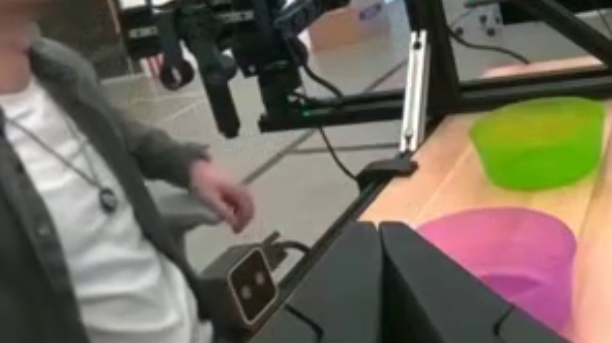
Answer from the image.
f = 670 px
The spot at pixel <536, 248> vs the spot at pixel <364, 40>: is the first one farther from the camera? Nope
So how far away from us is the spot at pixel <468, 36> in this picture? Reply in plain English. Looks like 88.1 centimetres.
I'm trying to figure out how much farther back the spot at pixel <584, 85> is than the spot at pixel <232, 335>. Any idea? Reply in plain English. Close to 24.9 centimetres.
